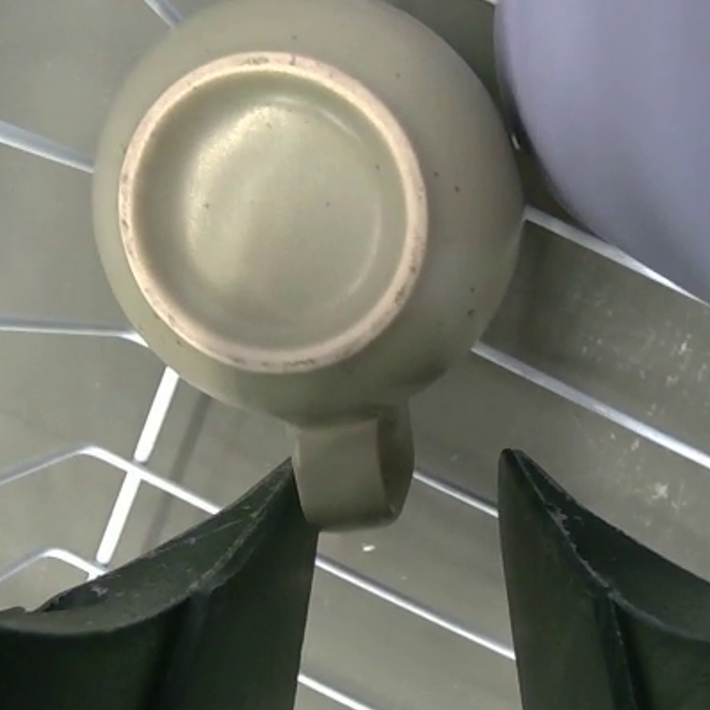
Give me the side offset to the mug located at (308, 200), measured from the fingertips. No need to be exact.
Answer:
Left: 1 centimetre.
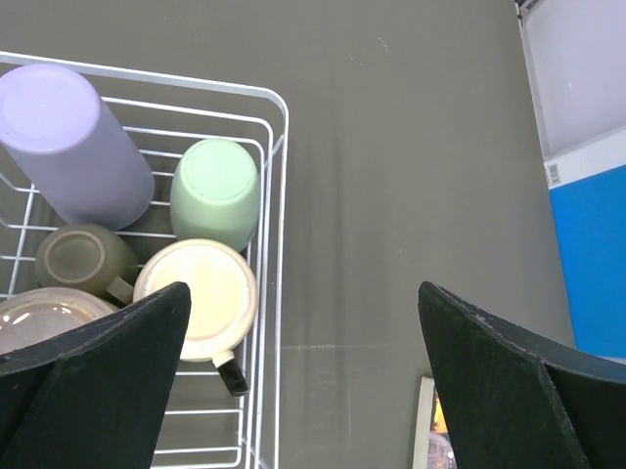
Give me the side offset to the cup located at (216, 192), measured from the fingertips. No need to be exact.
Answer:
Left: 7 centimetres.
